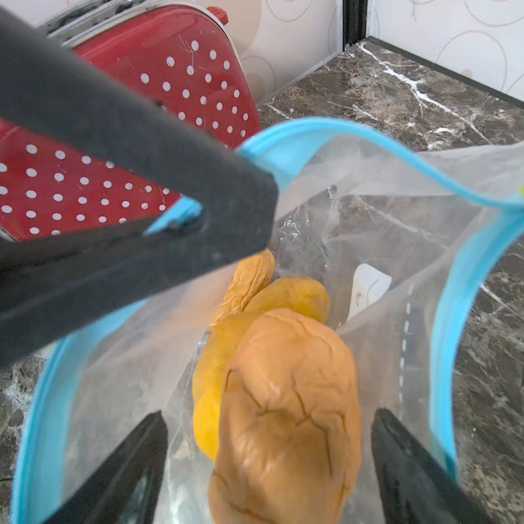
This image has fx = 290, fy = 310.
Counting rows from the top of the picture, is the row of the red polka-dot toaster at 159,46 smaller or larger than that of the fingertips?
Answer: The row number is smaller for the red polka-dot toaster at 159,46.
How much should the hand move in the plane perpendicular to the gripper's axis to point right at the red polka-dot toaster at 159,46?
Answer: Aligning the claw with the red polka-dot toaster at 159,46 in the tool frame takes 0.084 m left and 0.124 m up.
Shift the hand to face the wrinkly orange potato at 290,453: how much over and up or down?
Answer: The planar move that aligns the end effector with the wrinkly orange potato at 290,453 is 0.007 m right and 0.007 m down.
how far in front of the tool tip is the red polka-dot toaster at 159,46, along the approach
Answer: Depth-wise, along the approach, the red polka-dot toaster at 159,46 lies in front of the fingers by 0.202 m.
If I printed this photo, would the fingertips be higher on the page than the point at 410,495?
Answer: Yes.
